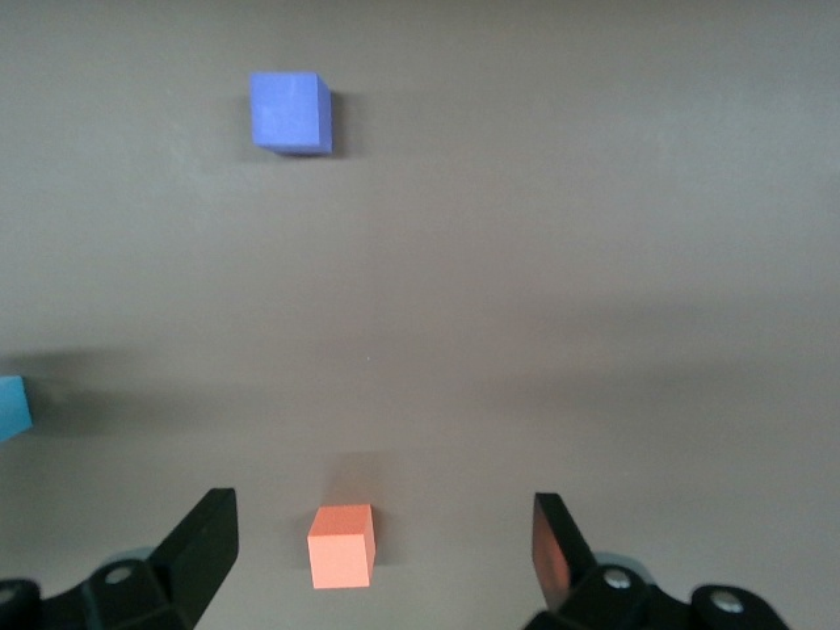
Operator: Which side would I find the orange block located at (343, 546) on relative to my fingers, left or right?
Robot: Left, judging by the image.
Operator: Please give the horizontal and the vertical move that line up the jaws with the purple block located at (289, 112).
Robot: That's 104 mm to the left and 206 mm up.
Operator: Please tell me the depth of the orange block located at (343, 546) as seen from the camera.
Robot: The depth is 533 mm.
Operator: what's the forward distance to the purple block located at (289, 112) from the fingertips along the tool axis
Robot: 307 mm more.
